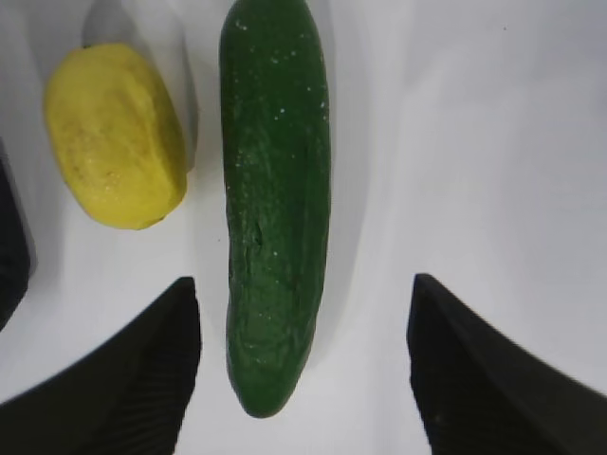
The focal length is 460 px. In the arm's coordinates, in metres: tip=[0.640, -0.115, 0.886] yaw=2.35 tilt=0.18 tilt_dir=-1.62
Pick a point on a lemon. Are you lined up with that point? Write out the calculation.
Lemon: at (112, 123)
Spot straight below the gripper: (316, 239)
Gap right in the image ~ -0.074 m
Gap up in the image ~ 0.041 m
Image right, in the arm's axes = (cos(yaw), sin(yaw)) = (cos(2.35), sin(2.35)) = (-0.703, 0.711)
Image up, in the arm's axes = (-sin(yaw), cos(yaw)) = (-0.711, -0.703)
Move = gap right * image right + gap up * image up = -0.074 * (-0.703, 0.711) + 0.041 * (-0.711, -0.703) = (0.023, -0.081) m
Goal = tip + move = (0.640, -0.115) + (0.023, -0.081) = (0.663, -0.196) m
Length of the move = sqrt(0.023**2 + (-0.081)**2) = 0.084 m
Lined up (within 0.02 m)? 0.084 >= 0.02, so no
